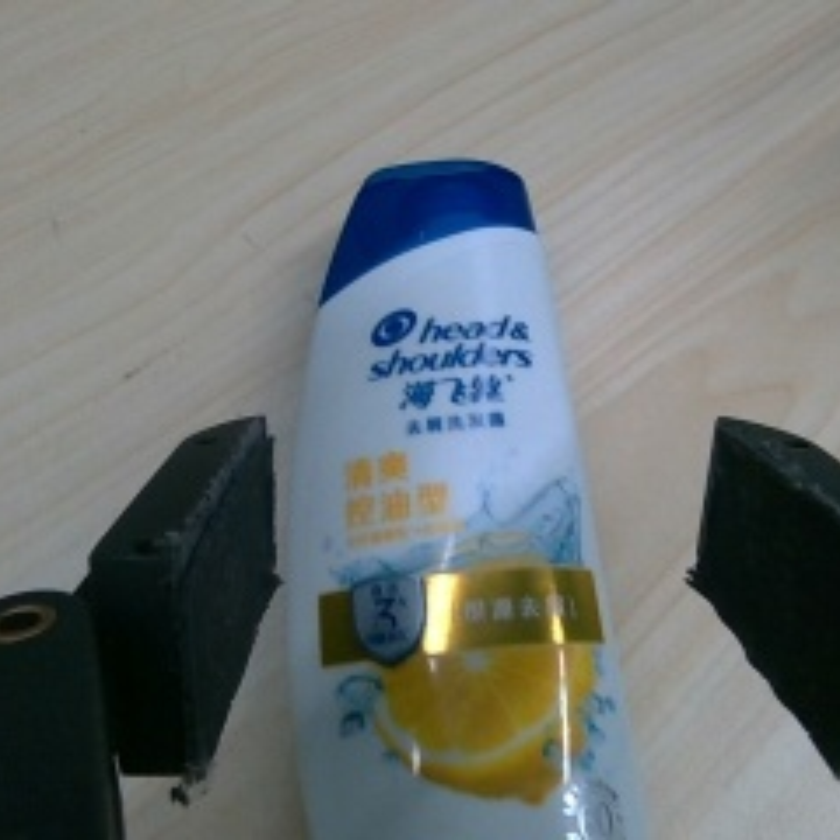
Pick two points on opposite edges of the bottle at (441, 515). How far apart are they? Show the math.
True size ≈ 5.7 cm
Opposite edges: (293, 541), (586, 490)
Size in pixels = √((586 − 293)² + (541 − 490)²) = 297 px
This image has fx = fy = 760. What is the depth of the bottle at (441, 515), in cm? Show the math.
Distance from the camera = focal length × true size / size in pixels = 760 × 5.7 / 297 = 14.6 cm
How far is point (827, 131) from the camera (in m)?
0.235
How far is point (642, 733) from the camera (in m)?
0.158
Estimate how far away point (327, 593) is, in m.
0.138
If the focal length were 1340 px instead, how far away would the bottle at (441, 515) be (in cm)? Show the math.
Distance from the camera = focal length × true size / size in pixels = 1340 × 5.7 / 297 = 25.7 cm
